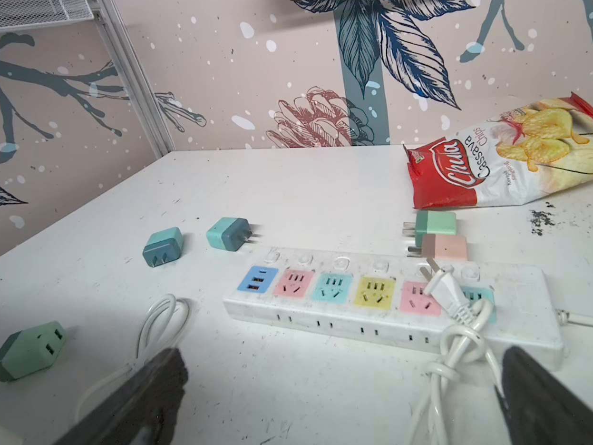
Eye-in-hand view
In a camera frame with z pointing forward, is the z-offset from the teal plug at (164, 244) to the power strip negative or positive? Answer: negative
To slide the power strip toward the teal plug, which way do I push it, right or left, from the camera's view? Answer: left
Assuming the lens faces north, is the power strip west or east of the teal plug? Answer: east
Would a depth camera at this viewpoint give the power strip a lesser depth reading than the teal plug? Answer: yes
